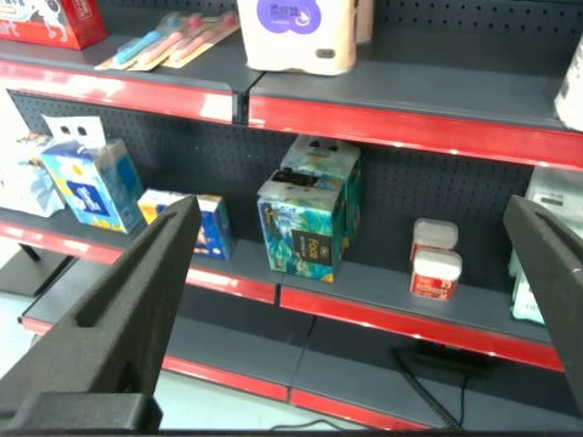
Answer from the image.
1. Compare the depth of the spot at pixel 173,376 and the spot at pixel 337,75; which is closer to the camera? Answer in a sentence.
In the depth comparison of the spot at pixel 173,376 and the spot at pixel 337,75, the closer one is the spot at pixel 337,75.
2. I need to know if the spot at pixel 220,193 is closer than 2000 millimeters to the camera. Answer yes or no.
yes
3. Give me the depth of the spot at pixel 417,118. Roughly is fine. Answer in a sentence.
The depth of the spot at pixel 417,118 is 454 millimeters.
